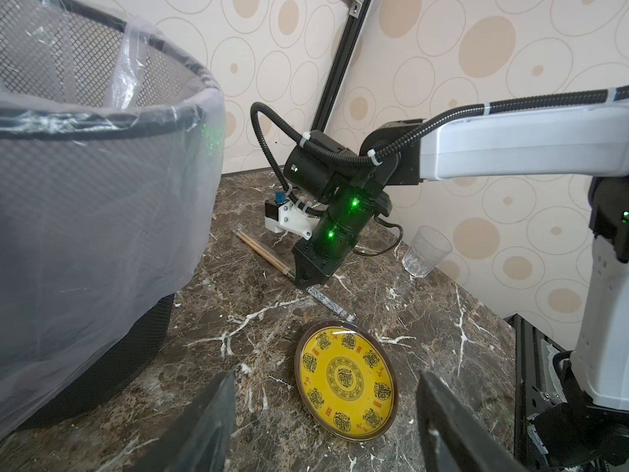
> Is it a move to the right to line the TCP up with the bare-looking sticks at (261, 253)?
no
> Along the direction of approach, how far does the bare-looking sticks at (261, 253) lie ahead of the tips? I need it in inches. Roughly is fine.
14
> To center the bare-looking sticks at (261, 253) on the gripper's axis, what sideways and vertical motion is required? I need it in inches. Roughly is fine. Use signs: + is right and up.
[-4, -6]
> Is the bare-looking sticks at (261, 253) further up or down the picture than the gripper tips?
up
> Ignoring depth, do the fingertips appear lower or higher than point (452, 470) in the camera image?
higher
